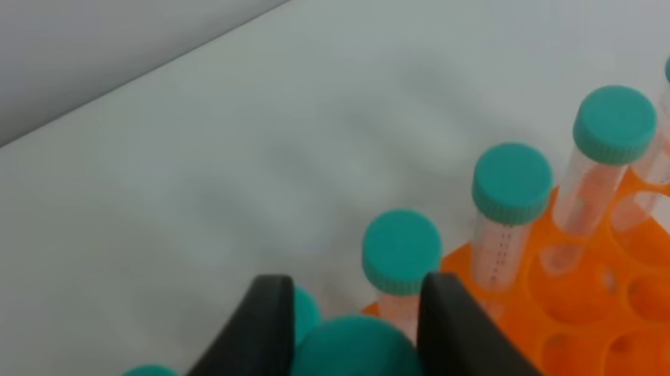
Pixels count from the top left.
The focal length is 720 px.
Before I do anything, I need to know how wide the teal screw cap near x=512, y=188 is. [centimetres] 2.0 cm or so.
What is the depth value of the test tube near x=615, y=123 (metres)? Estimated at 0.196 m.
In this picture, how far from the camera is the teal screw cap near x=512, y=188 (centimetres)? Roughly 18.7 cm.
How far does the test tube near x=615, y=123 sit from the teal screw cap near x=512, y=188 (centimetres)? 3.5 cm or so.
